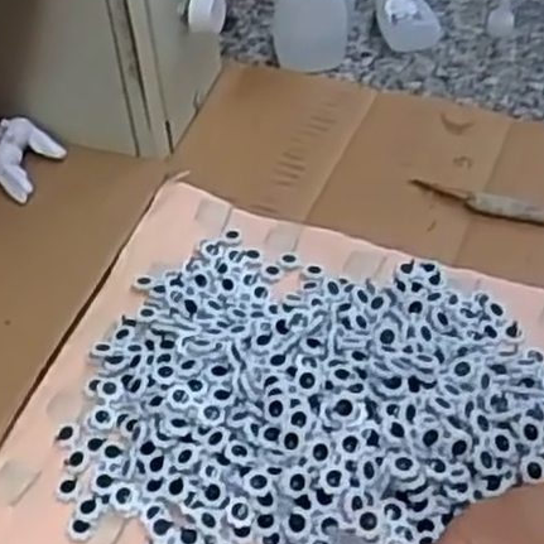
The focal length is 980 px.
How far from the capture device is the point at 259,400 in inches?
16.02

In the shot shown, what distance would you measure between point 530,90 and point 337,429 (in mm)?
289

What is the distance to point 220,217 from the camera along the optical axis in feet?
1.69

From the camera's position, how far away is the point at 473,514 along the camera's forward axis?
320mm

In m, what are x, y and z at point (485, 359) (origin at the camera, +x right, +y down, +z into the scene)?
(0.091, 0.037, 0.434)

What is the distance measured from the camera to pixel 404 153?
549 mm

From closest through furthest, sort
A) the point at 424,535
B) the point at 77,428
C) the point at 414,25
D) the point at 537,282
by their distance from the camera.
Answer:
1. the point at 424,535
2. the point at 77,428
3. the point at 537,282
4. the point at 414,25

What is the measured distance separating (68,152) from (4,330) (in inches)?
4.90

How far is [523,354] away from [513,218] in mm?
87

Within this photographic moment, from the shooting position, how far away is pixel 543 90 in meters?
0.59

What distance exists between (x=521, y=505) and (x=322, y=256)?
0.672 ft

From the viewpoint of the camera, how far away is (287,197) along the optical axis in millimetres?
531

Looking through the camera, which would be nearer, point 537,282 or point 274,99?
point 537,282

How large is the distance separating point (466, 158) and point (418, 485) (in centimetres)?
21.9

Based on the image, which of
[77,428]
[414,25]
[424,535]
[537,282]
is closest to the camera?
[424,535]

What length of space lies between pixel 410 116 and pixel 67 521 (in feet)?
1.01

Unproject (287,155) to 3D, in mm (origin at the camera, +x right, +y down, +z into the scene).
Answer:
(8, -66, 552)

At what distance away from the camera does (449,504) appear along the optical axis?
391 mm

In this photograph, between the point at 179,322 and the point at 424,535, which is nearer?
the point at 424,535

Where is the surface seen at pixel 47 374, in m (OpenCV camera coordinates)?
(-0.105, 0.048, 0.449)

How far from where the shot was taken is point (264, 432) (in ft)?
1.30

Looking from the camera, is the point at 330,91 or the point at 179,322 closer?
the point at 179,322

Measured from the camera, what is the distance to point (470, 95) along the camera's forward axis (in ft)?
1.93
